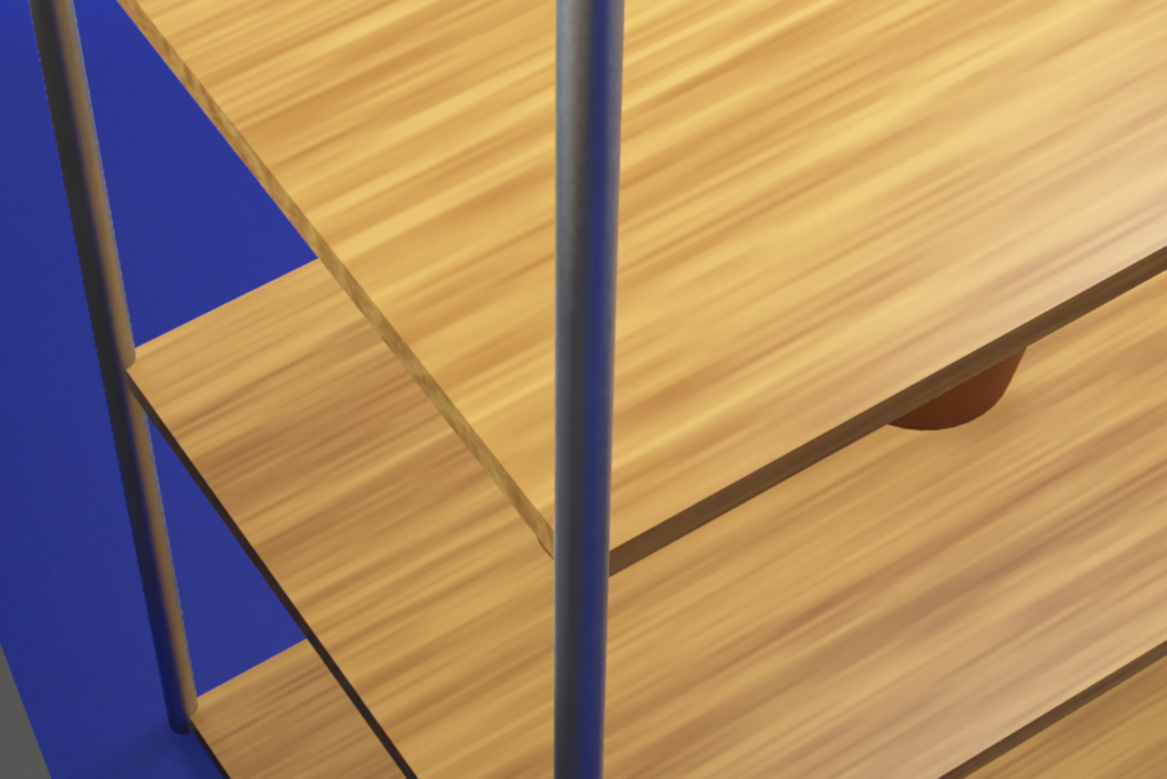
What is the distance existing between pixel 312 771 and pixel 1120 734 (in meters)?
0.295

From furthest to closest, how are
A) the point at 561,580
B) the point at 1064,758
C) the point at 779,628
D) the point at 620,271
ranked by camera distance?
the point at 1064,758
the point at 779,628
the point at 620,271
the point at 561,580

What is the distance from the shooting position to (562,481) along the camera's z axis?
24.63 inches

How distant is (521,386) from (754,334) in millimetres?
55

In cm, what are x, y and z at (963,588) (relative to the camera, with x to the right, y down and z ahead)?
(11.3, 5.9, 90.7)

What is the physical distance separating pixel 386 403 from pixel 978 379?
182 mm

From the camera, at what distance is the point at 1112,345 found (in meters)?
0.962

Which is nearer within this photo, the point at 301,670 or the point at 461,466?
the point at 461,466

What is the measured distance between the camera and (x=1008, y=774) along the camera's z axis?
43.73 inches

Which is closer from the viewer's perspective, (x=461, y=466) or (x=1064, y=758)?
(x=461, y=466)

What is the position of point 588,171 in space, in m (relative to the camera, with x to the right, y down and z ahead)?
(0.001, -0.039, 0.546)

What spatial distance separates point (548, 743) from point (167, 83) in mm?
534

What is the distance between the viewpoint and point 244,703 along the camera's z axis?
1126 mm

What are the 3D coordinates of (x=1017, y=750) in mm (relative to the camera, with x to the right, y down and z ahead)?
(158, 132, 1117)

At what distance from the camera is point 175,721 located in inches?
44.21

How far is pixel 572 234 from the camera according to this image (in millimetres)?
561

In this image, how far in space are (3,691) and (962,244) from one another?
241 mm

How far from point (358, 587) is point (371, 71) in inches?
8.33

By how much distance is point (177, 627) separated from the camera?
107.5 centimetres

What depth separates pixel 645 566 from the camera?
91.1 cm

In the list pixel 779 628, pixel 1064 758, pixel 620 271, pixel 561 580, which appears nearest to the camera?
pixel 561 580

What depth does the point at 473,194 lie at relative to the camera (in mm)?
721
